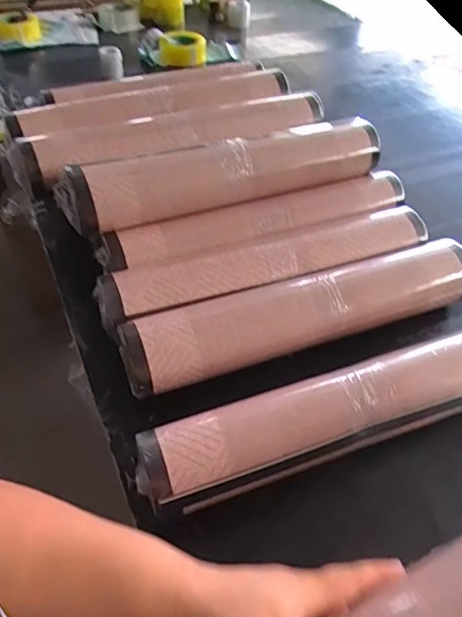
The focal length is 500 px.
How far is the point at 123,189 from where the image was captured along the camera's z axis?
683 millimetres

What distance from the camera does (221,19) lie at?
61.90 inches

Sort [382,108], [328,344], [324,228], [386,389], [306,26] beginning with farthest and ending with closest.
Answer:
[306,26] → [382,108] → [324,228] → [328,344] → [386,389]

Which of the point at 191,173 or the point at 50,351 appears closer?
the point at 191,173

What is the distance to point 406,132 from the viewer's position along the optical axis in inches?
44.17

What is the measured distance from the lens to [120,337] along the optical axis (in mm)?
599

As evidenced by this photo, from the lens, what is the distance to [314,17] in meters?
1.61

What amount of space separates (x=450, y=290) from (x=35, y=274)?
4.480 feet

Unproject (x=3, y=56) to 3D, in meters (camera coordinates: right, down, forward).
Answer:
(-0.626, -0.692, 1.369)

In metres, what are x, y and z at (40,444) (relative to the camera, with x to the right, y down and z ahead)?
(-0.682, 0.487, 1.774)

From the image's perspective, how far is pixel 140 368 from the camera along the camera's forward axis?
1.901 feet

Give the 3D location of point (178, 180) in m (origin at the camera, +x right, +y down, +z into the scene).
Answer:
(-0.075, -0.181, 0.704)

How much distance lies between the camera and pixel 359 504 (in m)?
0.57

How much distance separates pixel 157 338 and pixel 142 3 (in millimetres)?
1354

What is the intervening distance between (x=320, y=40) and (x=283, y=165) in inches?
38.63

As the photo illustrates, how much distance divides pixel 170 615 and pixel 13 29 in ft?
5.19

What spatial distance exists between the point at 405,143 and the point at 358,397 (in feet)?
2.48

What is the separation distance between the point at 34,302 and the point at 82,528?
4.768ft

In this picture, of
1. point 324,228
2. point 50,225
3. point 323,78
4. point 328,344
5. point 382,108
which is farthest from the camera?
point 323,78

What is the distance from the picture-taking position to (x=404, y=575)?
13.50 inches

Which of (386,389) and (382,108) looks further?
(382,108)

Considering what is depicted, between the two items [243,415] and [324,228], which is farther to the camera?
[324,228]

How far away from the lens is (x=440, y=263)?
0.70m
